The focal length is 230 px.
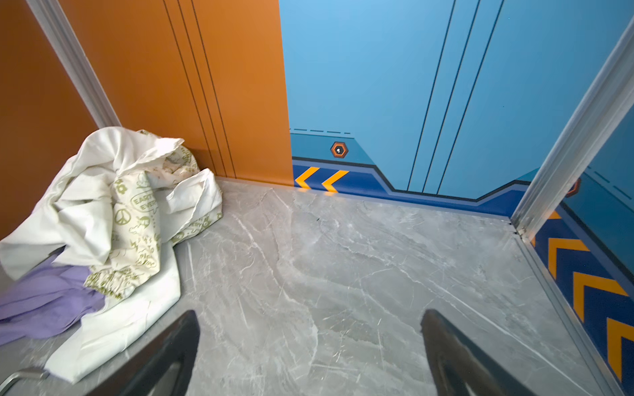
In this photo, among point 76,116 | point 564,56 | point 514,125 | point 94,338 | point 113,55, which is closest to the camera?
point 94,338

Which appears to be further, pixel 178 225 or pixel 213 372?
pixel 178 225

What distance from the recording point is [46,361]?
13.11 inches

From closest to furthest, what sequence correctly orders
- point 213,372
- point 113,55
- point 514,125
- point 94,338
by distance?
point 213,372
point 94,338
point 514,125
point 113,55

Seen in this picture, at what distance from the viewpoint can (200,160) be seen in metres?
0.729

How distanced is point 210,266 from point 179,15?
0.533 metres

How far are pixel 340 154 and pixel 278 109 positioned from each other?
0.193 m

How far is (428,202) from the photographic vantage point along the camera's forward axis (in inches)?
24.20

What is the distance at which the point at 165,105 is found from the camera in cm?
64.2

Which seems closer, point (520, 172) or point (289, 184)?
point (520, 172)

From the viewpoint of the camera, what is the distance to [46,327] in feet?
1.192

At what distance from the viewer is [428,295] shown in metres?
0.405

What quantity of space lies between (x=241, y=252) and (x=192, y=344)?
409 millimetres

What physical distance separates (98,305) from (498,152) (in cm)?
83.1

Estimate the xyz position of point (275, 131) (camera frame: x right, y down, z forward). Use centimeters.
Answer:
(-11.5, -16.9, 60.7)

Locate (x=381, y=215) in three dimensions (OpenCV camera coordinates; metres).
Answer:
(0.159, 0.039, 0.563)

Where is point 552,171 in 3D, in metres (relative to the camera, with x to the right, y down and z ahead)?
(0.490, -0.051, 0.485)

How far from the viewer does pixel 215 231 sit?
0.525 metres

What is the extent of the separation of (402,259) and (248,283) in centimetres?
30.6

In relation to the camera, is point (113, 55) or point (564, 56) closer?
point (564, 56)

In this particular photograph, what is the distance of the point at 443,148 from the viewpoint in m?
0.530

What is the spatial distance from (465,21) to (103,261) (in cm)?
74.9

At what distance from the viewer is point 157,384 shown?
72mm
